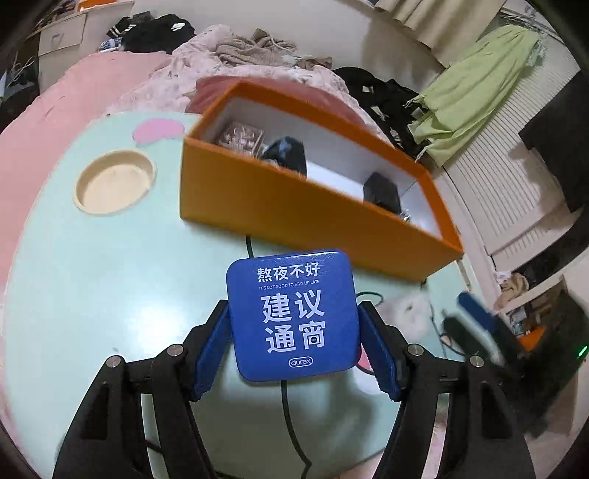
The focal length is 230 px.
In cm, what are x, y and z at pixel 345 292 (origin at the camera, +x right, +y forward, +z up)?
(2.5, 10.7, -2.2)

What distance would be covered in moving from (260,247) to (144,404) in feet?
0.437

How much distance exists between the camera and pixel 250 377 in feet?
0.317

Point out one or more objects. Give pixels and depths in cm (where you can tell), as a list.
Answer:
- black cable (287, 416)
- orange box (295, 205)
- mint green bench (110, 257)
- blue tin (292, 314): 10.4 cm

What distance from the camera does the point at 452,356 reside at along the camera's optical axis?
0.173 m

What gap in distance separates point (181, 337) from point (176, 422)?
0.081 meters

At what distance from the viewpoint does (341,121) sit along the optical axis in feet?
0.650

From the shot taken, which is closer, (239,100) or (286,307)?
(286,307)

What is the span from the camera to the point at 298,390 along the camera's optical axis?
11.9 centimetres

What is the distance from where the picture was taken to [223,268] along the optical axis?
148mm

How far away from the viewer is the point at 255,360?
0.322 feet

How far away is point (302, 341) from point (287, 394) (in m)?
0.047

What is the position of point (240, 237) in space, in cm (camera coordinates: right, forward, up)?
(-4.0, 16.6, 0.7)

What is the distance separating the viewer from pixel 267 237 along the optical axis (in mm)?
163

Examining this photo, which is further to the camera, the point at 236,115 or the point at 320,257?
the point at 236,115

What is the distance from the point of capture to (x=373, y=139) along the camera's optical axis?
0.687 feet

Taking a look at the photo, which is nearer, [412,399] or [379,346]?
[412,399]
